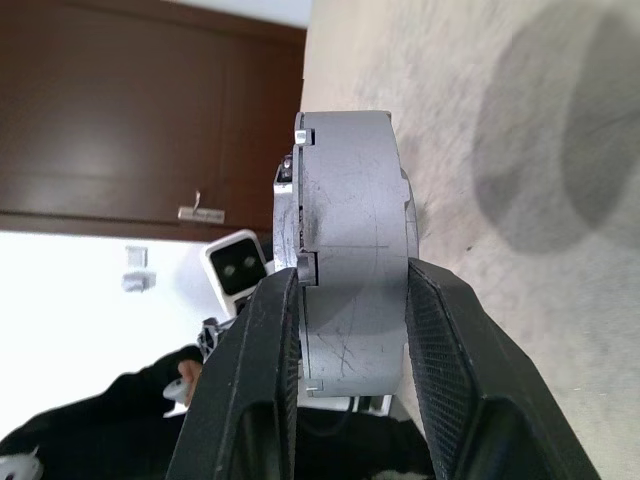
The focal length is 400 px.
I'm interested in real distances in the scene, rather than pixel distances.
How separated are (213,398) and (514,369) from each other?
0.048m

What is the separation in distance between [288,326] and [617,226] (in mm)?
142

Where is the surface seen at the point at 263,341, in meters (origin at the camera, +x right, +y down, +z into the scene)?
(-0.009, 0.017, 0.069)

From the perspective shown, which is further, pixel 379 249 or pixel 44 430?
pixel 44 430

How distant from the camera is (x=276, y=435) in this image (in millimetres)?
62

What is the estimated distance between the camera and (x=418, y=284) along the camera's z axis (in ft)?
0.284

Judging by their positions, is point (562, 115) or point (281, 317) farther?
point (562, 115)

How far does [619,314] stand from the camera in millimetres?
146

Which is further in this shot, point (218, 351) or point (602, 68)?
point (602, 68)

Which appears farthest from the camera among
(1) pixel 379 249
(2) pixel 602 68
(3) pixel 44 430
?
(3) pixel 44 430

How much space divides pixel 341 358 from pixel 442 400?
0.122 feet

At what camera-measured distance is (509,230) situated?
0.204 m

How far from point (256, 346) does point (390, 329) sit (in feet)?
0.146

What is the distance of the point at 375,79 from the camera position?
0.400 meters

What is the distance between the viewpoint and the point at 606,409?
0.492 feet

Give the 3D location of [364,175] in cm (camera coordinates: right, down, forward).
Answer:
(1.3, -1.7, 10.3)

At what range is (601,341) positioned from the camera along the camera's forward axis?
153mm

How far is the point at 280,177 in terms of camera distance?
0.117m

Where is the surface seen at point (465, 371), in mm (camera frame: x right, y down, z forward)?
(24, 21, 64)

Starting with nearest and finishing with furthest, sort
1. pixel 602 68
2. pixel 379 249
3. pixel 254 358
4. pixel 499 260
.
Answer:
pixel 254 358, pixel 379 249, pixel 602 68, pixel 499 260

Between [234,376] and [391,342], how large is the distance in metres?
0.052

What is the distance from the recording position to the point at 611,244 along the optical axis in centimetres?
15.1

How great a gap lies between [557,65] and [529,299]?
0.107m
